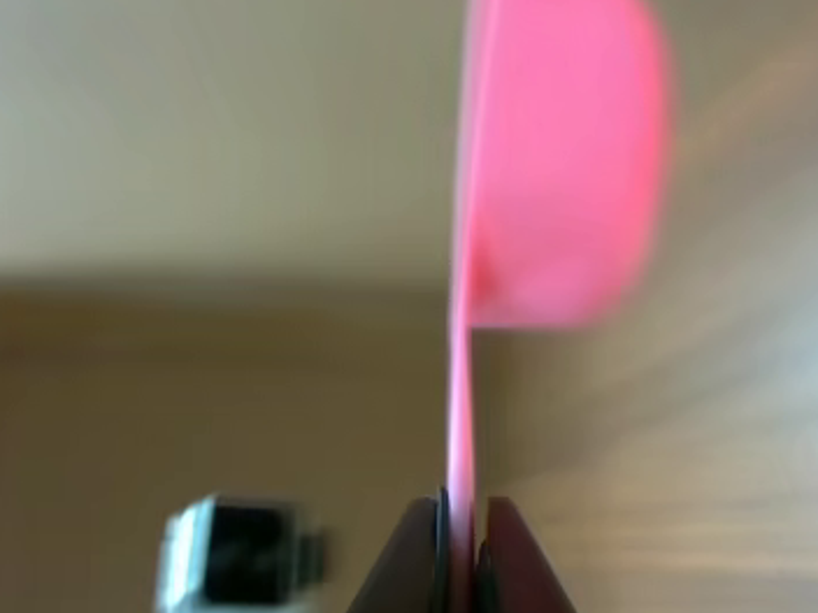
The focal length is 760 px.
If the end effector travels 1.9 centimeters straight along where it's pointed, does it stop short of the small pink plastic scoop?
Yep
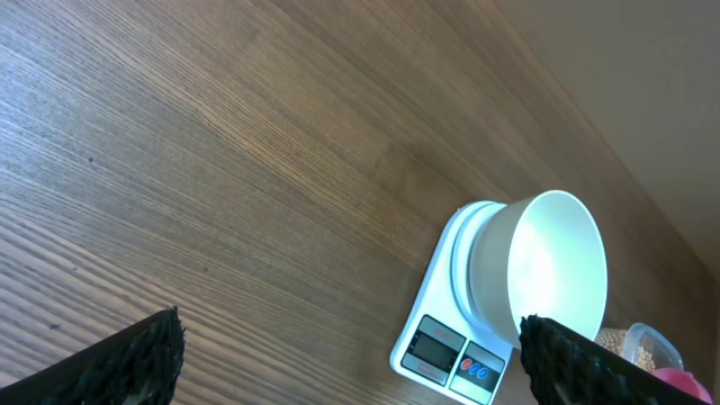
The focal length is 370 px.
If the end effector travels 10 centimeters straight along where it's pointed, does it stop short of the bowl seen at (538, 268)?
Yep
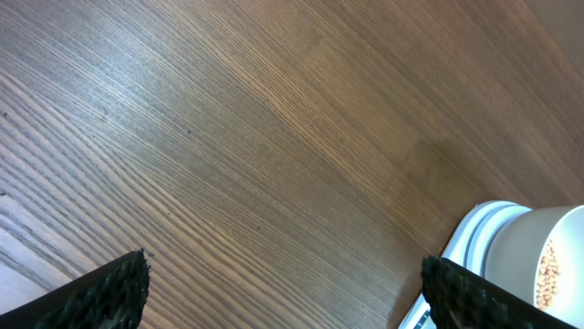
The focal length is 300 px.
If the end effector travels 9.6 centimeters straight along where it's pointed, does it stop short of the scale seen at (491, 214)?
Yep
